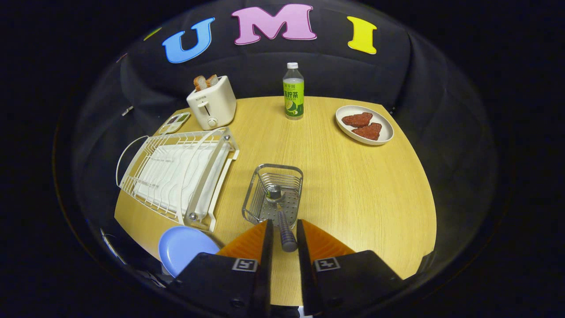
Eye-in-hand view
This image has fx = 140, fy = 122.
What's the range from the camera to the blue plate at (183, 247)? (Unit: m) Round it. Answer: 0.19 m
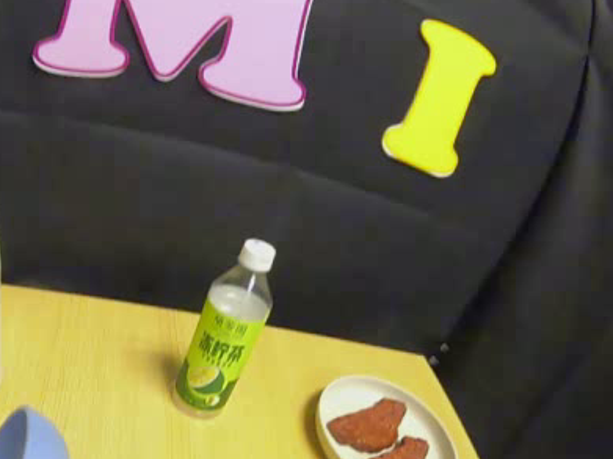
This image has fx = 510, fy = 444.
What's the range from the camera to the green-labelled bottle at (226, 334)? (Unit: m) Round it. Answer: 0.44 m
